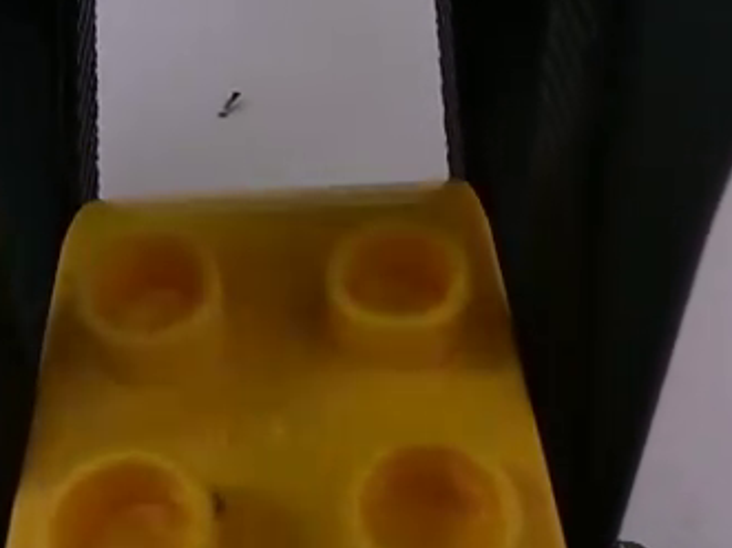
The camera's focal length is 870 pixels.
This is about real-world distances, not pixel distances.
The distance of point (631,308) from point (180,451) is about 3.0 cm.
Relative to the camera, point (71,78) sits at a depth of 8.6 cm.
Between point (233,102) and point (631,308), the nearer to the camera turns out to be point (631,308).
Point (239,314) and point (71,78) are 4.0 cm apart.
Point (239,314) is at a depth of 6.1 cm.
